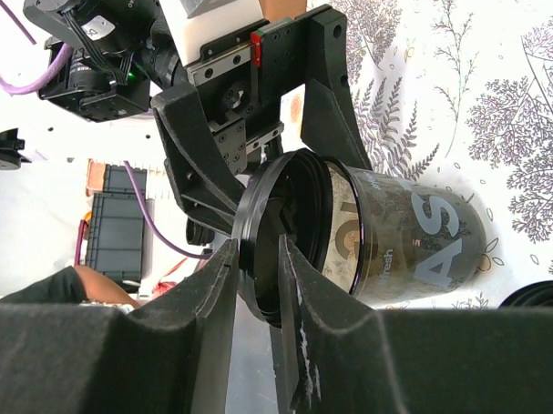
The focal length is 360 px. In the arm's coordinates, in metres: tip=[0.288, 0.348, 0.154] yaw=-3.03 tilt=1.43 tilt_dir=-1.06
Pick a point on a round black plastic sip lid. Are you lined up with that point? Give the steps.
Round black plastic sip lid: at (286, 199)
Where the gripper would land if lowered vertically: (339, 250)
Error right in the image ≈ -0.006 m
Error up in the image ≈ 0.023 m
Image right, in the arm's axes = (cos(yaw), sin(yaw)) = (cos(-3.03), sin(-3.03)) = (-0.994, -0.111)
Image up, in the arm's axes = (-sin(yaw), cos(yaw)) = (0.111, -0.994)
Move = error right × image right + error up × image up = -0.006 × (-0.994, -0.111) + 0.023 × (0.111, -0.994) = (0.009, -0.022) m
New position = tip + move = (0.288, 0.348) + (0.009, -0.022) = (0.297, 0.326) m
Length of the move = √(0.009² + (-0.022)²) = 0.024 m
Lined up (within 0.02 m)? 0.024 ≥ 0.02, so no
